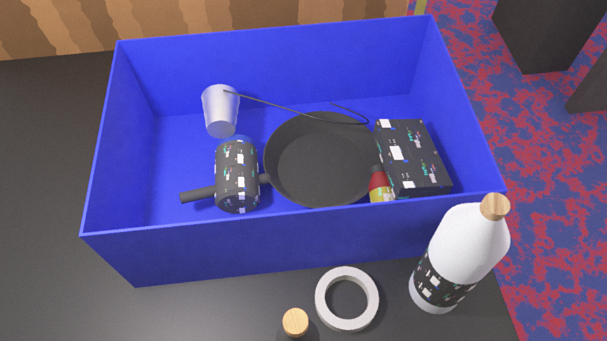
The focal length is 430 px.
> Measure the jar near (236, 175) to the box near (410, 159), straight line. Give it in mm. Answer in a sentence.
In the real scene, the jar near (236, 175) and the box near (410, 159) are separated by 316mm, point to point.
> The box near (410, 159) — depth in mm? Answer in a sentence.
The z-distance from the camera to the box near (410, 159) is 767mm.
> What's the z-distance of the pan near (314, 162) from the camera in mm? Answer in a sentence.
The camera sees the pan near (314, 162) at a depth of 904mm.
